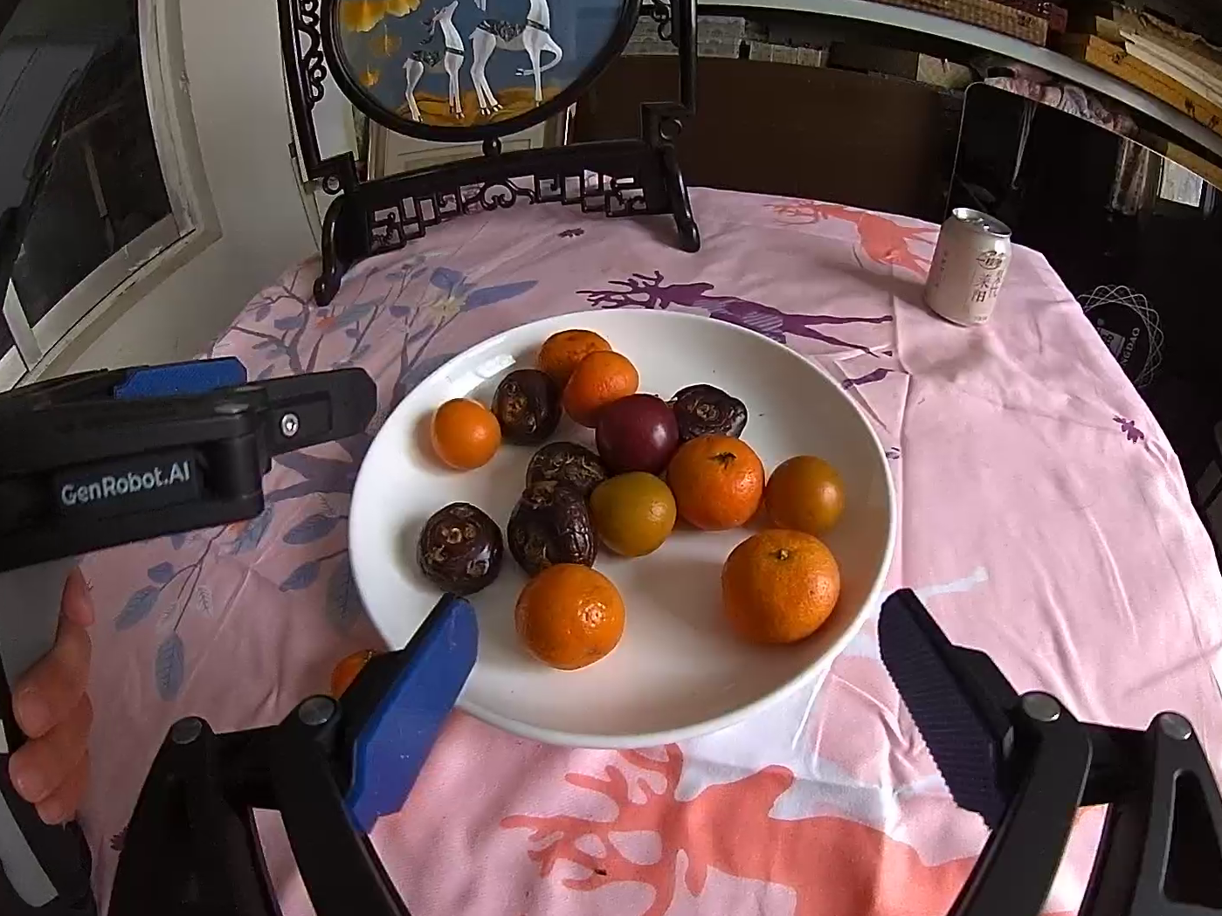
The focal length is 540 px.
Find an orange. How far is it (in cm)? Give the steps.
Pixel: (569, 616)
Edges: (524, 586), (616, 647)
Span in pixels = sqrt((616 - 524)^2 + (647 - 586)^2) = 110 px
Physical span: about 3.8 cm
Depth = focal length * physical span / span in pixels = 540 * 3.8 / 110 = 18.7 cm
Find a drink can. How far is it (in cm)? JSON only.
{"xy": [967, 267], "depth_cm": 36.5}
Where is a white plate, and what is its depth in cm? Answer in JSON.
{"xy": [690, 702], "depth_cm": 17.7}
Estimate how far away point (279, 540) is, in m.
0.234
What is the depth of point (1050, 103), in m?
0.741
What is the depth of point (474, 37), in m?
0.353
